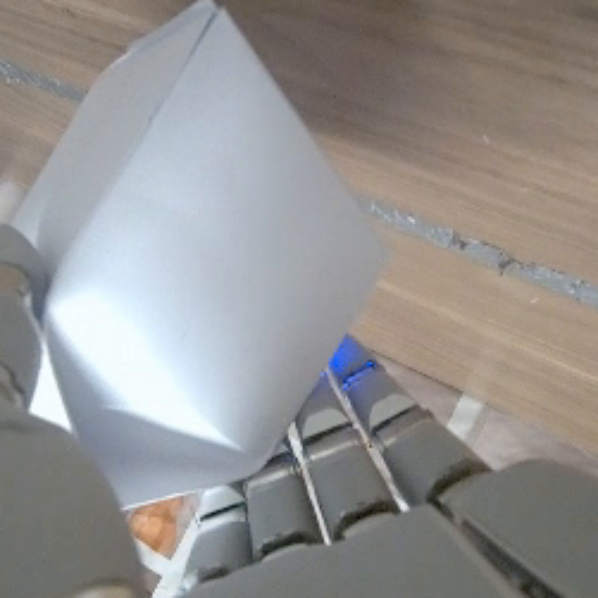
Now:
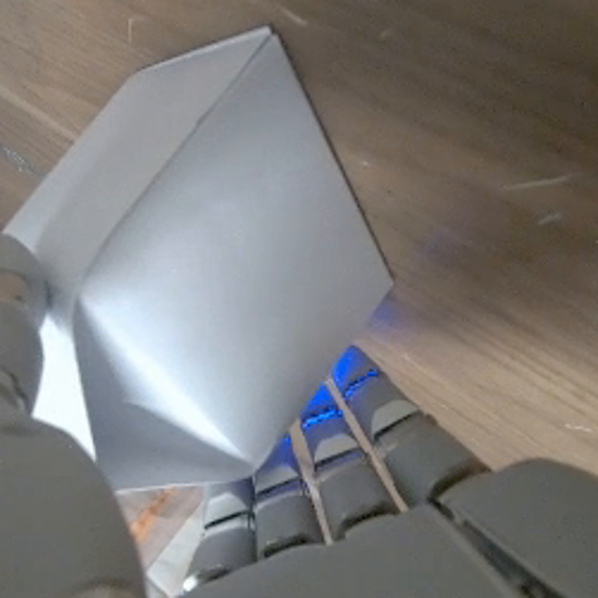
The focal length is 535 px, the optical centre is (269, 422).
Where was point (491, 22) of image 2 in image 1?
out of view
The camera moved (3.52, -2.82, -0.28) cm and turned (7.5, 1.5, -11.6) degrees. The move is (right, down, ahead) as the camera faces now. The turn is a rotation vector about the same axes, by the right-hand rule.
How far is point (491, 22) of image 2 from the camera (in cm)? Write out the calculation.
In image 1: out of view, so can't triangulate
Depth by eye ≈ 9.2 cm
